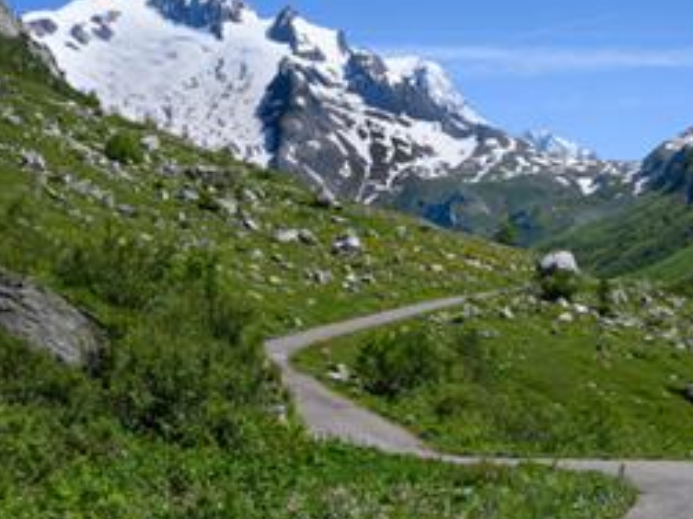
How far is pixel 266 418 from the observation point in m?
30.8

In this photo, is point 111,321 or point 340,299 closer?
point 111,321

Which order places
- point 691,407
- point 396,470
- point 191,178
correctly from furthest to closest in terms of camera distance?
point 191,178, point 691,407, point 396,470

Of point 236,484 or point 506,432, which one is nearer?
point 236,484

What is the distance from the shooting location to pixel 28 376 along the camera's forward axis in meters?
26.2

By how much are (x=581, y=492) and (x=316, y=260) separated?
48507mm

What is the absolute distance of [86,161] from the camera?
234ft

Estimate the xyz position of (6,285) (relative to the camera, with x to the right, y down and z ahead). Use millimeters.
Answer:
(-8314, 625, 29355)

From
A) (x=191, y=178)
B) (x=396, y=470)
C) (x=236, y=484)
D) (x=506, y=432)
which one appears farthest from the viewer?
(x=191, y=178)

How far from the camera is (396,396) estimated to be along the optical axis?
47447mm

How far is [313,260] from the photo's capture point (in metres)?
72.4

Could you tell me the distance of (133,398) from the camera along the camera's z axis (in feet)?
91.4

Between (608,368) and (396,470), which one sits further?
(608,368)

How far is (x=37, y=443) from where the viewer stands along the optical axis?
72.7 ft

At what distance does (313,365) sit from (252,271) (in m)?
15.0

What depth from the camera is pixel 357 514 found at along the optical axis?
20.9m

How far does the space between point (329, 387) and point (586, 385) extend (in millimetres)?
15744

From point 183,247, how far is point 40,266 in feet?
82.9

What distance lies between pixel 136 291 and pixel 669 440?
27.4 m

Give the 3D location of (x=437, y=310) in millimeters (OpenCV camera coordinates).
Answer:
(5567, 3086, 65361)

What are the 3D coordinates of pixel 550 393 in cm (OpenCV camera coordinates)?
(1039, 685, 5439)

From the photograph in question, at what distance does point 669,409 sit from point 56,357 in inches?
1456

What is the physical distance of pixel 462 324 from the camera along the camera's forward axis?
60451mm
